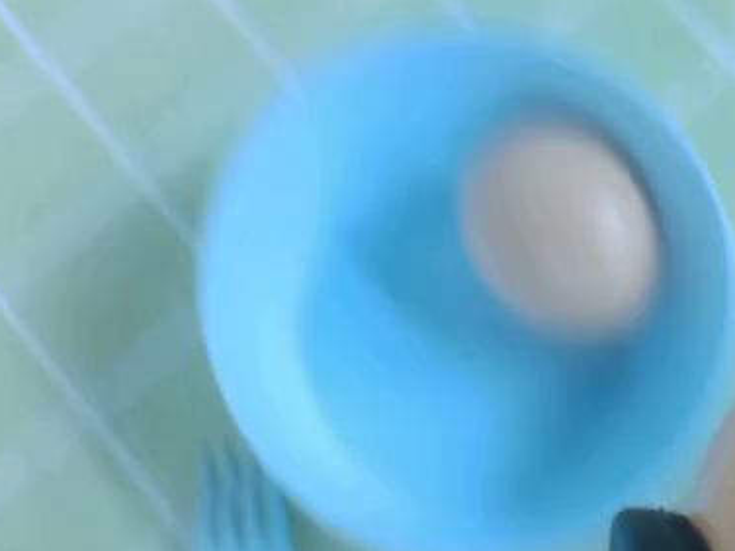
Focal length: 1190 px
Is point 204,0 located more distant from the camera compared to point 567,90?
Answer:
yes
distance camera point 86,102
Answer:
34.4cm
what is distance of point 704,215 to the camera
Answer:
27.6cm
Measure point 675,387 to point 86,102, straight line.
Answer:
18.1cm
What depth does the camera see point 143,335 at?
Answer:
32.2cm
From the camera, how far is point 675,387?
Answer:
27.7cm
Give me the direct distance from point 143,335 to point 704,215.
Answer:
14.9cm
